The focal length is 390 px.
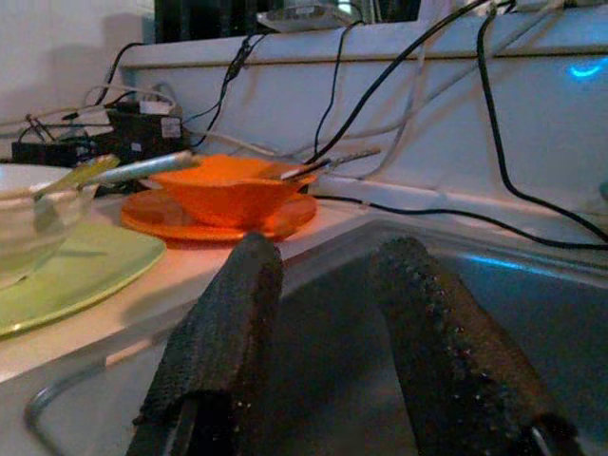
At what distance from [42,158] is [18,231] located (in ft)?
1.030

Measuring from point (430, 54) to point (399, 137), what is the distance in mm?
100

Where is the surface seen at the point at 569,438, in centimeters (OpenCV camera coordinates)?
(3.7, 3.0, 5.3)

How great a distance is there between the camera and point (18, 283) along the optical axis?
253 millimetres

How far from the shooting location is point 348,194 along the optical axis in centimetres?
54.4

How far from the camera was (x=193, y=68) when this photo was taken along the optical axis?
0.683 metres

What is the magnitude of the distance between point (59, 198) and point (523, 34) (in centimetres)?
43.2

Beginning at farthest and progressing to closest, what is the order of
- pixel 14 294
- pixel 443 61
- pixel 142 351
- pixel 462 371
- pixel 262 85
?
pixel 262 85 → pixel 443 61 → pixel 14 294 → pixel 142 351 → pixel 462 371

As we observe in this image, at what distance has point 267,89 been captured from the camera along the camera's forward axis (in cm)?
59.6

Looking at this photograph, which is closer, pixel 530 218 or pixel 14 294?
pixel 14 294

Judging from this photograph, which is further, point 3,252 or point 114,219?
point 114,219

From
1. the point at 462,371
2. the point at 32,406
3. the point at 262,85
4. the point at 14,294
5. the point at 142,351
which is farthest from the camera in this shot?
the point at 262,85

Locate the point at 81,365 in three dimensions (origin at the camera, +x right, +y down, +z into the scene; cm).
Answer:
(-11.0, 7.1, 18.9)

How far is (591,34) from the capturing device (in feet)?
1.165

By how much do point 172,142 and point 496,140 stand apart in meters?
0.518

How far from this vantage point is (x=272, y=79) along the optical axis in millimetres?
586

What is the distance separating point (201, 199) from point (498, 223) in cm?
32.9

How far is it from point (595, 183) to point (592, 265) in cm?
9.1

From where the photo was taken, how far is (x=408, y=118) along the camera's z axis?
477 mm

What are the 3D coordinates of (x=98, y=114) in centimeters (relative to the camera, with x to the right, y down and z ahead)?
(-34.2, -17.9, 63.3)

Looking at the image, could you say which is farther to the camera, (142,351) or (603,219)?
(603,219)

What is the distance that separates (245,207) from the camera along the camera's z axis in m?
0.378

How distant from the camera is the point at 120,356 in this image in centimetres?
19.9
